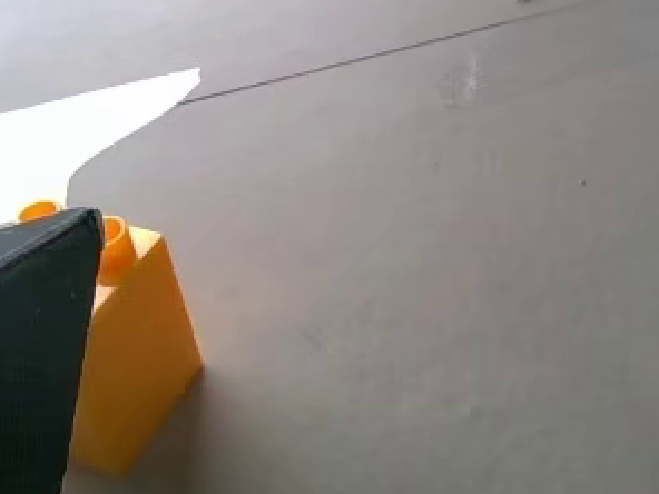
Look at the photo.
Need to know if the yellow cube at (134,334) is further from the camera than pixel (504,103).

nope

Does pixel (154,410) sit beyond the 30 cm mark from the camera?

nope

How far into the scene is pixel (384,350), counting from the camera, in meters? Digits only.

0.180

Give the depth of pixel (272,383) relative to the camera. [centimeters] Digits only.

17.7

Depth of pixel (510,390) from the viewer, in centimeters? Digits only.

16.7

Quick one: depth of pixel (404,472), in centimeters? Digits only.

15.6

